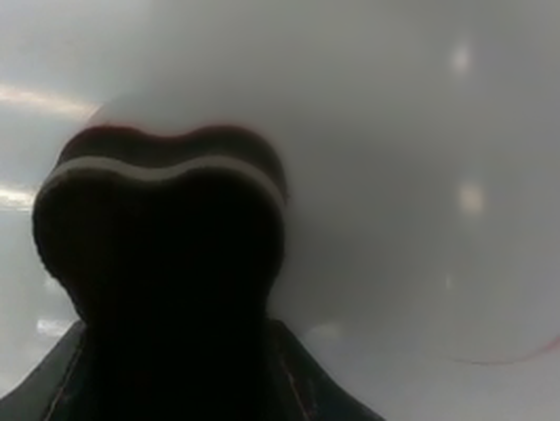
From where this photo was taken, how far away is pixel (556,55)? 5.3 inches.
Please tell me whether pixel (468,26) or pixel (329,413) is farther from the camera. Pixel (468,26).
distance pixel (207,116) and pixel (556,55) 2.2 inches.
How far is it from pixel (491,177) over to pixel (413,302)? 1.1 inches.
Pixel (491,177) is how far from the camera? 5.6 inches.
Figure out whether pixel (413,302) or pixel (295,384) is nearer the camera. Pixel (295,384).
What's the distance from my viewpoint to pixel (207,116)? 5.5 inches.
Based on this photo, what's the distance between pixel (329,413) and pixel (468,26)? 2.6 inches.
